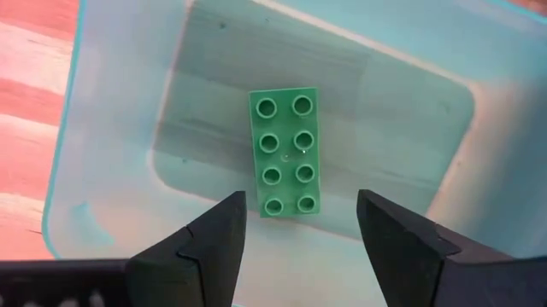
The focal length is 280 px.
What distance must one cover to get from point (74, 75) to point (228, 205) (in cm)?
11.5

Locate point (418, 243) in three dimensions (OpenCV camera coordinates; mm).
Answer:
(34, 22, 66)

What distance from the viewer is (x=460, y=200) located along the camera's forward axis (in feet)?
0.575

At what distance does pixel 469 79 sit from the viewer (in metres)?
0.158

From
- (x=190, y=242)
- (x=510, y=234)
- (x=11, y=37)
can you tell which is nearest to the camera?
(x=190, y=242)

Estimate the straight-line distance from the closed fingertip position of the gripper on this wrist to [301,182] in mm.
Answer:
28

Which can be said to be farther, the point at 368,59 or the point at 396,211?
the point at 368,59

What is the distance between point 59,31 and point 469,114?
0.225m

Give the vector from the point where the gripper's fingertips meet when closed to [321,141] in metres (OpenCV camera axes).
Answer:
(0.014, -0.026, 0.050)

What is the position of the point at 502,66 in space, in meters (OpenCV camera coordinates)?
(0.129, -0.050, 0.158)

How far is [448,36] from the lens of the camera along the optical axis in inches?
5.93

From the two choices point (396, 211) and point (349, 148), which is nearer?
point (396, 211)

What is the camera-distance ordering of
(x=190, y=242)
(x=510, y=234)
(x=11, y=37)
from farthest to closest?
1. (x=510, y=234)
2. (x=11, y=37)
3. (x=190, y=242)

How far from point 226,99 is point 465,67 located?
13.5cm

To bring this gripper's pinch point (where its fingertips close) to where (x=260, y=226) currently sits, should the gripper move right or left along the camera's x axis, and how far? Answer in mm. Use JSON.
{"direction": "left", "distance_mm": 22}

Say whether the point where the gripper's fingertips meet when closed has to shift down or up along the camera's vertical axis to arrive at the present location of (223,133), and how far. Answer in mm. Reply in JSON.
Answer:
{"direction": "up", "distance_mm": 30}

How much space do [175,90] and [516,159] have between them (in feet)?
0.673

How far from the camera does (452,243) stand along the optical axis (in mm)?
64

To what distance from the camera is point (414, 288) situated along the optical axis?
0.069 m

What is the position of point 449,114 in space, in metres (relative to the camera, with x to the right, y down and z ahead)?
(0.100, -0.023, 0.162)

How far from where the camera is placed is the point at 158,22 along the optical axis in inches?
5.39

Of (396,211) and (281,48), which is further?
(281,48)

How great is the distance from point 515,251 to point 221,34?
224mm

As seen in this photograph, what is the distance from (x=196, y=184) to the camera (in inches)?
6.25

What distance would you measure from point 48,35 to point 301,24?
4.92 inches

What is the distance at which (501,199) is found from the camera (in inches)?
6.83

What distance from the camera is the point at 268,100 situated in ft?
0.417
